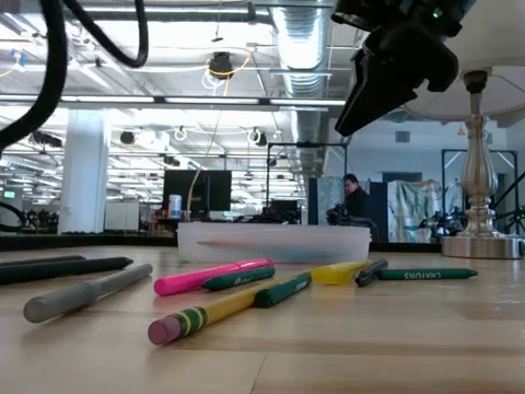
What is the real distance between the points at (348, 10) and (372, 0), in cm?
2.6
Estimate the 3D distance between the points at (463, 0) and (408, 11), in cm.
5.2
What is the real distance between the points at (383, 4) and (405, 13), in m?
0.028
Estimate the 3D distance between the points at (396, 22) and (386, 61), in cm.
4.0
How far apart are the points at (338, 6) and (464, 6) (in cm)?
11.6
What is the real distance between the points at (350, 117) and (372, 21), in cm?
8.8
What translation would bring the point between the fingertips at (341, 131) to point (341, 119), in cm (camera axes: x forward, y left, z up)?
0.7, -0.1, 1.4
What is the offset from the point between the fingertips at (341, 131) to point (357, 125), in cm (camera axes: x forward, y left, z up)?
-2.0, -1.3, 0.3
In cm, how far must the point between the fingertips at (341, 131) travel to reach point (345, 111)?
2.4
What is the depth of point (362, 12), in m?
0.323
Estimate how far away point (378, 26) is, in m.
0.341
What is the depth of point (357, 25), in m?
0.363
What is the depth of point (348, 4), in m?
0.320
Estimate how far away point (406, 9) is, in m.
0.322
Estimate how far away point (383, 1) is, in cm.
30.5
